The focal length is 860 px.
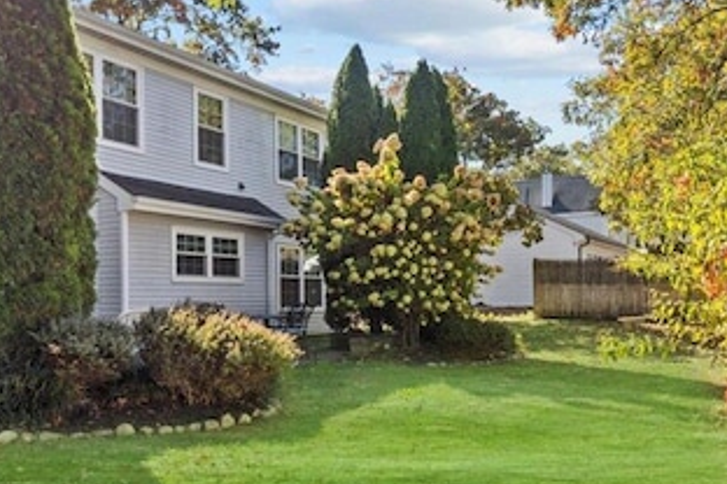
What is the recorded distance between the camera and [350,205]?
15105 mm

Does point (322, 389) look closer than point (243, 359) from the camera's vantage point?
No

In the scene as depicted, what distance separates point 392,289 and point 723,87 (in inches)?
303

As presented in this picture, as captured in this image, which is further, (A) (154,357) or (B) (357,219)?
(B) (357,219)

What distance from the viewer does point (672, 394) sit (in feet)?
34.2

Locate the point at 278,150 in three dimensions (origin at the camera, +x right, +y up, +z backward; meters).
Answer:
(-2.01, 2.15, -20.36)

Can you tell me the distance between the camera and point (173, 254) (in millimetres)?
15740

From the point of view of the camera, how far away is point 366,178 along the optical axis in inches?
594

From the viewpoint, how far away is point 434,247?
14849 millimetres

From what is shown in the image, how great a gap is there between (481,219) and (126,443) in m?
9.55

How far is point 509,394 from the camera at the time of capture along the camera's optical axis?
10.5 metres

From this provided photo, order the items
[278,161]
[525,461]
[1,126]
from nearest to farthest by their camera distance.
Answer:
[525,461]
[1,126]
[278,161]

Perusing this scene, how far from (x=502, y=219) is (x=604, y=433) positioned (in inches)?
337

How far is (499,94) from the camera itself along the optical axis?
4174cm

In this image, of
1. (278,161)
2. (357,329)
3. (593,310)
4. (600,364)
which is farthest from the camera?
(593,310)

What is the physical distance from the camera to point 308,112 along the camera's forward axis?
21.2 meters

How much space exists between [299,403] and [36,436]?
306 cm

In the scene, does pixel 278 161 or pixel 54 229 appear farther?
pixel 278 161

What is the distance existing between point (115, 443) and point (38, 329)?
1685 mm

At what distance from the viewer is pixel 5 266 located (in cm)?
806

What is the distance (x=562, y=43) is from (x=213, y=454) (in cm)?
1294

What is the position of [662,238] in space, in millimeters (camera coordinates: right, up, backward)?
(2787, 24, -8019)

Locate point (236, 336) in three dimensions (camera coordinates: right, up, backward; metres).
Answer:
(-1.30, -0.97, -8.70)
